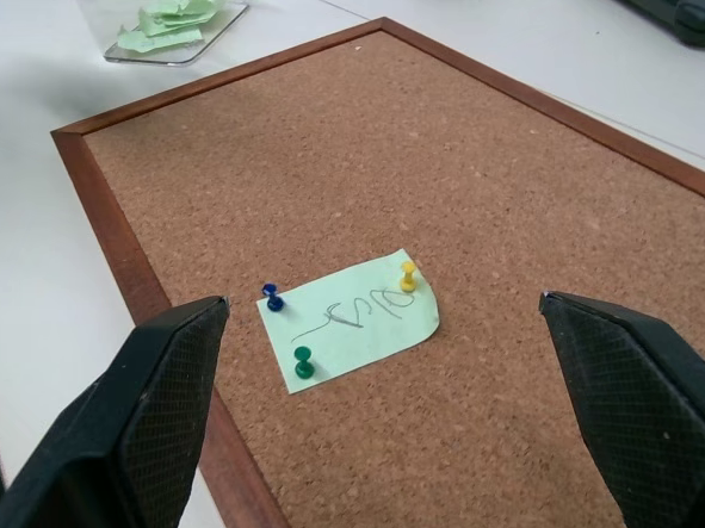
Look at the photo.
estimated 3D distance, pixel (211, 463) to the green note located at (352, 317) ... 8.1 centimetres
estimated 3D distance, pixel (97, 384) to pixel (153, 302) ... 16.0 centimetres
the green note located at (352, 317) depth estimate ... 20.5 centimetres
